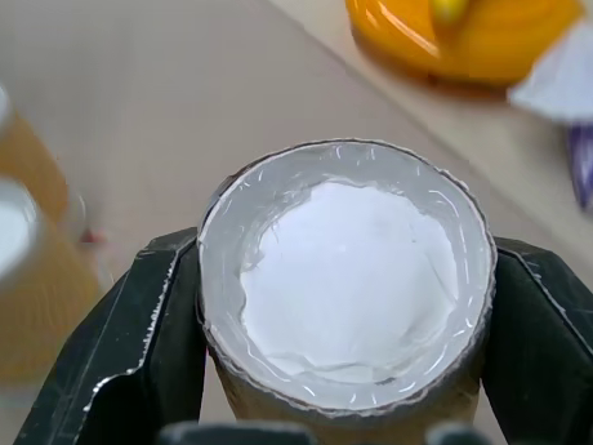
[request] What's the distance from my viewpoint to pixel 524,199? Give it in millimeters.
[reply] 313
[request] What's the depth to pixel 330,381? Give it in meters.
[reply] 0.073
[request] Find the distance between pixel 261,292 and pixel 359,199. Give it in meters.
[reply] 0.026
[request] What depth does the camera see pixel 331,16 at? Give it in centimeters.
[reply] 43.3
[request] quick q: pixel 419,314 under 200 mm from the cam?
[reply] Yes
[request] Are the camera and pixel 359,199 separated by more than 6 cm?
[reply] Yes
